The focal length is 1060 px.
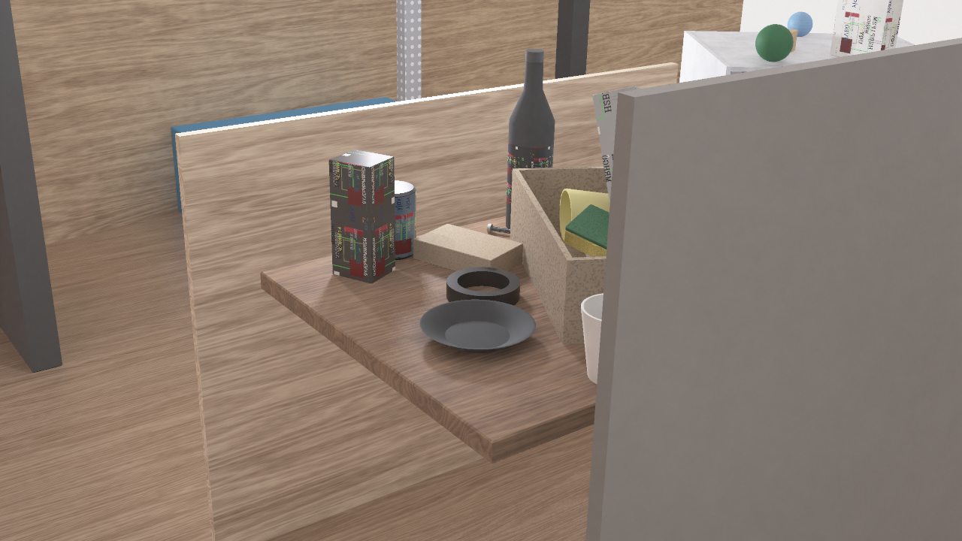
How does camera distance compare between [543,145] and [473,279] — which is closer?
[473,279]

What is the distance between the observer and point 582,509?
2.250m

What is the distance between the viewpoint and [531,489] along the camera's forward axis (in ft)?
7.595

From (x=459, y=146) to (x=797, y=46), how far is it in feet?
2.192

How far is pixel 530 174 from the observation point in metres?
1.728

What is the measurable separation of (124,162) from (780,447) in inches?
119.21

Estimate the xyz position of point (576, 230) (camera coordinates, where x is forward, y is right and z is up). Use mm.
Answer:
(1486, 133, 56)

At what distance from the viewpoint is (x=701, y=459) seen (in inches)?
43.27

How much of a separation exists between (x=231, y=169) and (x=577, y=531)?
3.315ft

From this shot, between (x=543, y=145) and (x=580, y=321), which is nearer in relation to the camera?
(x=580, y=321)

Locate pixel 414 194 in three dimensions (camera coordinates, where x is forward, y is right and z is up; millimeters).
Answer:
(1650, -103, 118)

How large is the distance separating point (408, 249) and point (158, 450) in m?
1.074

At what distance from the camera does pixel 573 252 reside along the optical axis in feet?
5.608

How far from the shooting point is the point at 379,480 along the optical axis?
2.258m

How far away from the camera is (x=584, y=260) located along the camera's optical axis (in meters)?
1.368

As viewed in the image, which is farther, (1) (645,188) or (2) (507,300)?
(2) (507,300)

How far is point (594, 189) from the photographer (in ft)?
5.758
